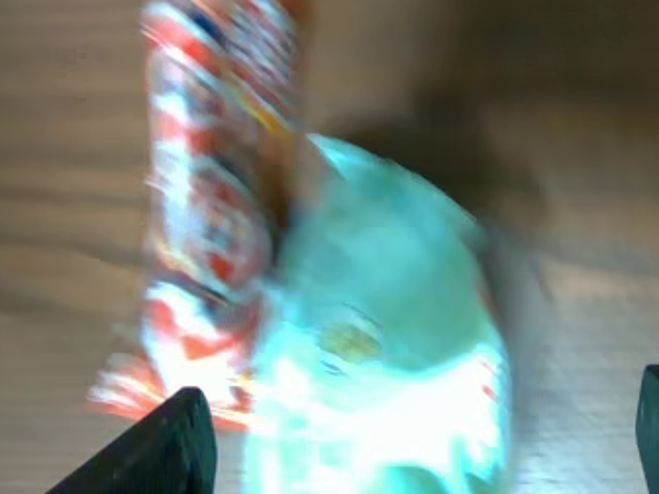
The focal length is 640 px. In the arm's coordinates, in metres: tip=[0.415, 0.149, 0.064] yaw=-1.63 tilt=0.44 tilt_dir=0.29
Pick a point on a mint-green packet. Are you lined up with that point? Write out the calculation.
Mint-green packet: pixel (375, 351)
Spot straight below the gripper: (438, 363)
Offset right in the image ≈ -0.013 m
Offset up in the image ≈ 0.002 m
Image right, in the arm's axes = (cos(yaw), sin(yaw)) = (cos(-1.63), sin(-1.63)) = (-0.059, -0.998)
Image up, in the arm's axes = (-sin(yaw), cos(yaw)) = (0.998, -0.059)
Move = offset right · image right + offset up · image up = -0.013 · (-0.059, -0.998) + 0.002 · (0.998, -0.059) = (0.003, 0.013) m
New position = tip + move = (0.415, 0.149) + (0.003, 0.013) = (0.418, 0.162) m
Distance to move = √(0.003² + 0.013²) = 0.013 m
Lined up (within 0.02 m)? 0.013 < 0.02, so yes
